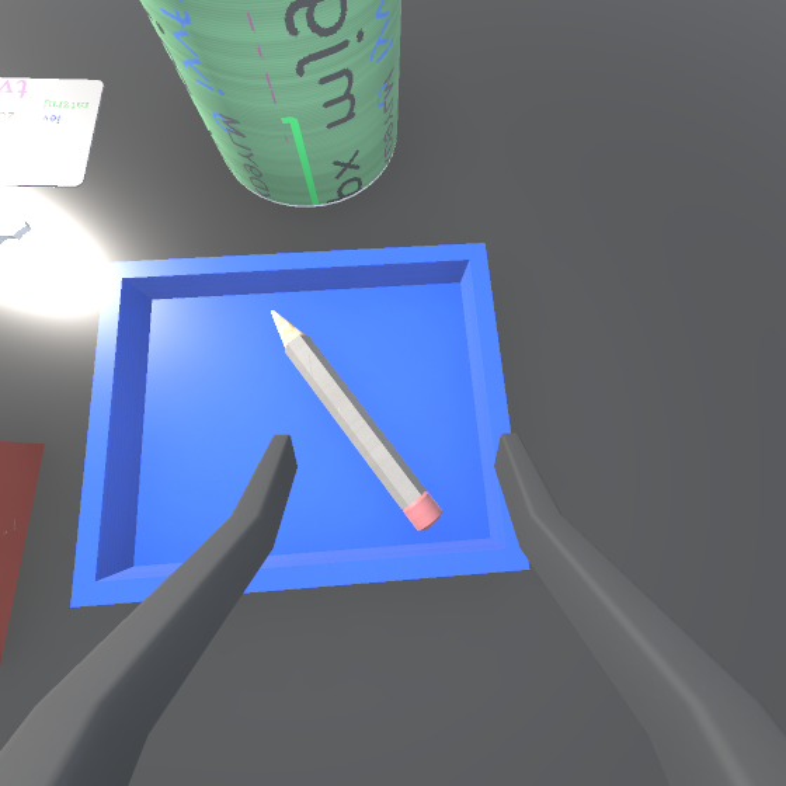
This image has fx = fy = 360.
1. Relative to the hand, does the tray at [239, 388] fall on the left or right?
Left.
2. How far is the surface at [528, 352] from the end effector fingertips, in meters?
0.075 m.
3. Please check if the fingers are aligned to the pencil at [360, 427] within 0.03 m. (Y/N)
Y.
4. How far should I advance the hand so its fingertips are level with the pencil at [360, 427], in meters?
0.023 m.
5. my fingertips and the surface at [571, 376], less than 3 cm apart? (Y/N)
N.
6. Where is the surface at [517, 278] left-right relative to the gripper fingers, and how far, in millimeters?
Right 49 mm.
